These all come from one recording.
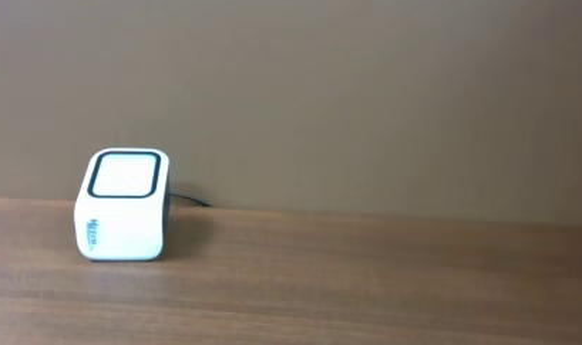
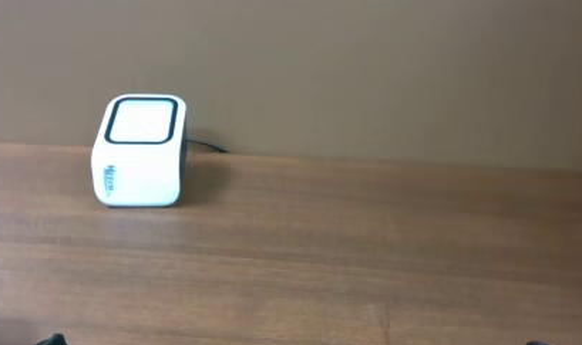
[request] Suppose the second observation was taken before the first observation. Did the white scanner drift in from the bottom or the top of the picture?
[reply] the top
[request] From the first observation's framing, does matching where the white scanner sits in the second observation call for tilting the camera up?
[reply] no
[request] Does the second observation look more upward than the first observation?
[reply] no
